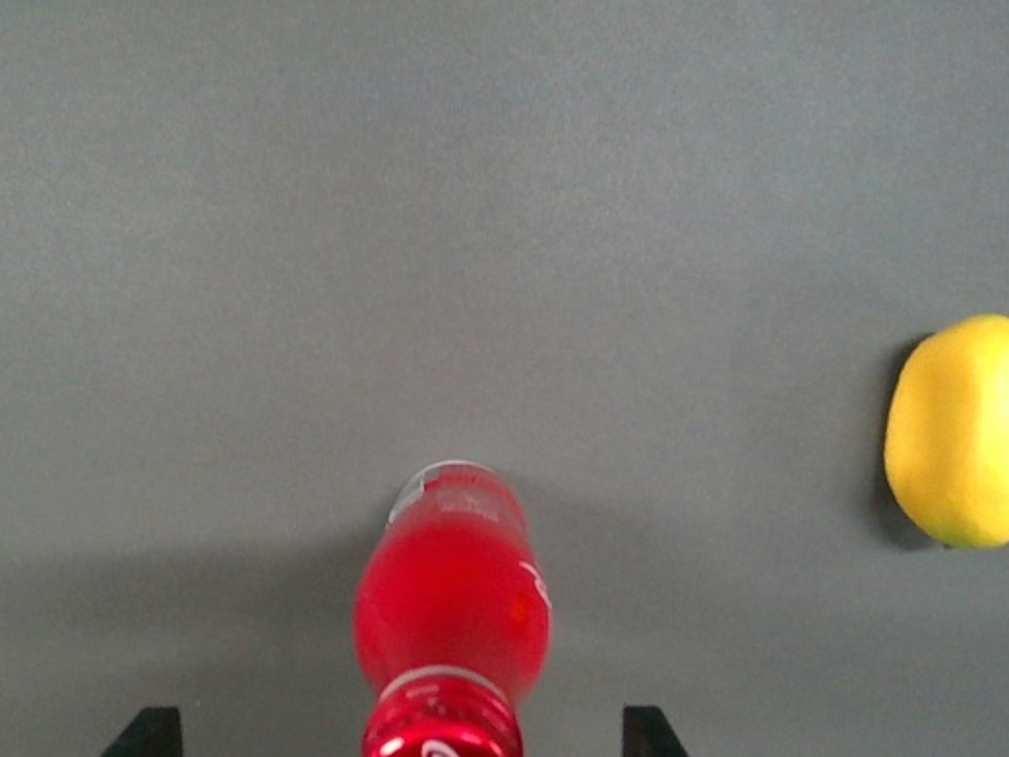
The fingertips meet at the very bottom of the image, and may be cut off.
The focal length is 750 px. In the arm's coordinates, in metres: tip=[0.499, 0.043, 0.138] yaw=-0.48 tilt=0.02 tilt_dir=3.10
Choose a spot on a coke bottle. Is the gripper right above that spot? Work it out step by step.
Coke bottle: at (448, 639)
Going straight down, the gripper lands at: (393, 722)
Offset right in the picture ≈ 0.012 m
Offset up in the picture ≈ 0.016 m
Picture right, in the arm's axes = (cos(yaw), sin(yaw)) = (cos(-0.48), sin(-0.48)) = (0.887, -0.462)
Picture up, in the arm's axes = (-sin(yaw), cos(yaw)) = (0.462, 0.887)
Move = offset right × picture right + offset up × picture up = 0.012 × (0.887, -0.462) + 0.016 × (0.462, 0.887) = (0.018, 0.009) m
New position = tip + move = (0.499, 0.043) + (0.018, 0.009) = (0.517, 0.052) m
Length of the move = √(0.018² + 0.009²) = 0.02012 m
Lined up (within 0.02 m)? 0.02012 ≥ 0.02, so no
